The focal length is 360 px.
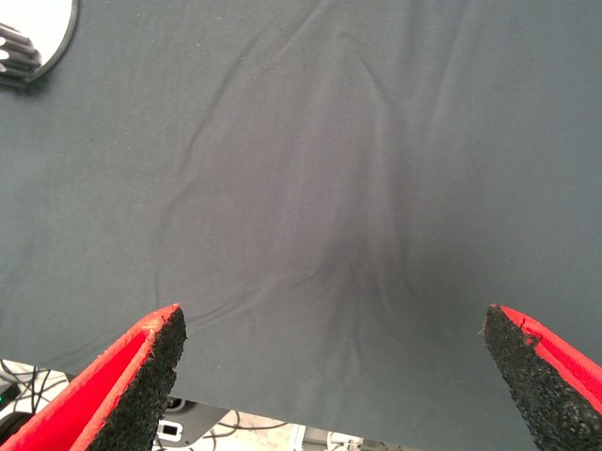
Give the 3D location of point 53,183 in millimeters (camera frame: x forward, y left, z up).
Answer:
(264, 184, 36)

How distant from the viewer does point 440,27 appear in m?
0.246

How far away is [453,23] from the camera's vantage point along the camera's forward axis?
0.245 meters

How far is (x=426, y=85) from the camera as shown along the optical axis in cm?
25.3

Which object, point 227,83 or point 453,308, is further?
point 453,308

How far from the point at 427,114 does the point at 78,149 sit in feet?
0.827

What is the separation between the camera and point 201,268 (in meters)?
0.280

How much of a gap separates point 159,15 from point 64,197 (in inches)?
5.78

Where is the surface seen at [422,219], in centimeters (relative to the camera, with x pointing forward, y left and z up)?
(27.5, -9.0, 1.0)

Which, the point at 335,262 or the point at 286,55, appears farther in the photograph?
the point at 335,262

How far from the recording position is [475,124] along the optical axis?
0.853ft

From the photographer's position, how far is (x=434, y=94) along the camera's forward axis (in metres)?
0.255

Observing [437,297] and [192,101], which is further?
[437,297]

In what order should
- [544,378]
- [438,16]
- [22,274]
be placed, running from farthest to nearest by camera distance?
1. [22,274]
2. [438,16]
3. [544,378]

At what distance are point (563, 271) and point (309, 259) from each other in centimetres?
20.3

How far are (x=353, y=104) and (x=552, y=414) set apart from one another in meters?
0.222

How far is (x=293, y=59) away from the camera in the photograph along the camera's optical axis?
24.8 centimetres

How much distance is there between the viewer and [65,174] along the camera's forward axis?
262 mm

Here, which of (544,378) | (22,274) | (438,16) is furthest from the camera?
(22,274)

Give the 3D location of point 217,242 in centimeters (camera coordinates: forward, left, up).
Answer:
(27.6, 6.5, -0.8)

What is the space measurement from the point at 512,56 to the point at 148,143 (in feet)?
0.866

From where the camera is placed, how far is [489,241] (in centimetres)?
27.9

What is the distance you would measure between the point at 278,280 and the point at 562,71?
0.254 metres
